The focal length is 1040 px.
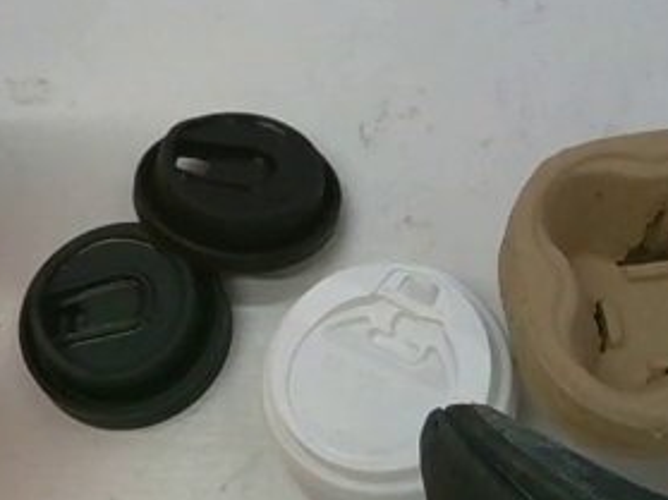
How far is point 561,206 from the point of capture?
0.383m

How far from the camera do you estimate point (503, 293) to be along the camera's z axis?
0.376 meters

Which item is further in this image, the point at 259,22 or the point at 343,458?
the point at 259,22

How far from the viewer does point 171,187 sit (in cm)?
42.6

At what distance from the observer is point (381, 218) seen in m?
0.463

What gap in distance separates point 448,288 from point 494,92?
0.144m

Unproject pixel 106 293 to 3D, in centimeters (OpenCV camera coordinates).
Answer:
(-9.5, 1.8, 42.3)

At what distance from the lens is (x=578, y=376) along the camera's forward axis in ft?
1.119

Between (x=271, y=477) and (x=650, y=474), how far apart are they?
0.138 meters

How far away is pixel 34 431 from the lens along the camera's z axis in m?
0.425

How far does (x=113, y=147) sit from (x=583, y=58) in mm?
218

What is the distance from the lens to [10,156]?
1.631 feet

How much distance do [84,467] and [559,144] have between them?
245mm

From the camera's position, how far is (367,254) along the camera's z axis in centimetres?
45.5

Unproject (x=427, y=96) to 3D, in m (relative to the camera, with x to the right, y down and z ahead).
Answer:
(0.040, -0.069, 0.493)
